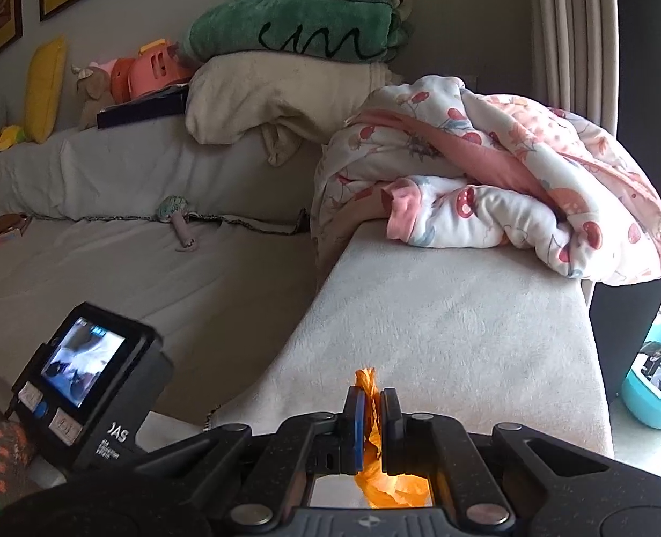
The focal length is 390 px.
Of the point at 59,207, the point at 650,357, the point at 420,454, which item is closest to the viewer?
the point at 420,454

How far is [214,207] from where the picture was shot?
0.93 m

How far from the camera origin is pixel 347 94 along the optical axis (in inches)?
27.77

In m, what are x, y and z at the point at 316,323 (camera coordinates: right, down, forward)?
(-0.010, 0.041, 0.296)

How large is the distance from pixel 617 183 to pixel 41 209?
1593 mm

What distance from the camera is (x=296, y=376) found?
0.27 m

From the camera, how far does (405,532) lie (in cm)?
4.8

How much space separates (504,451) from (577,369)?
21.2 cm

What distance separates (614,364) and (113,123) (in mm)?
1441

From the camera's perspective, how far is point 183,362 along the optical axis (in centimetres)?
54.0

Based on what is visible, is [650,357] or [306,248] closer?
[306,248]

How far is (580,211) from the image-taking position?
0.30 metres

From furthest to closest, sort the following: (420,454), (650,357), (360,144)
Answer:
(650,357)
(360,144)
(420,454)

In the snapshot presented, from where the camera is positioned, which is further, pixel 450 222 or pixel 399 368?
pixel 450 222

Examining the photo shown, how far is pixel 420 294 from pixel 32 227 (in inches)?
54.38

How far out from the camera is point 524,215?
0.32m

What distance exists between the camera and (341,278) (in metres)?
0.34

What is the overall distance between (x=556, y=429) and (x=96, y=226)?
115.7 cm

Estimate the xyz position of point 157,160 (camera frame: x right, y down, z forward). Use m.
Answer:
(-0.446, -0.281, 0.936)

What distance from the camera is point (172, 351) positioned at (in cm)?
56.0

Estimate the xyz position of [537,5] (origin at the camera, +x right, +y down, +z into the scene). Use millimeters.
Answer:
(304, -420, 460)

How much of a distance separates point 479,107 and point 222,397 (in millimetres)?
460

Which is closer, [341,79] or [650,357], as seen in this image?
[341,79]
